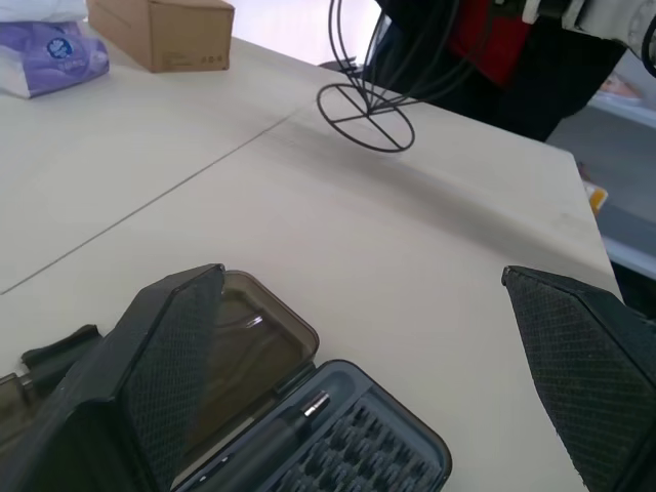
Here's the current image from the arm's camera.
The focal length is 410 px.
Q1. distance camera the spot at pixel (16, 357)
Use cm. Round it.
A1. 20cm.

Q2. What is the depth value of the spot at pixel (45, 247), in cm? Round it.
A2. 26cm.

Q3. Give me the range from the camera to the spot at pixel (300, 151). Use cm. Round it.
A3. 44cm.

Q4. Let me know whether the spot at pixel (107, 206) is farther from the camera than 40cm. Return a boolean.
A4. False

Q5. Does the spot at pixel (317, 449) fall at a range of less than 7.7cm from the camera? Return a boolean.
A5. False

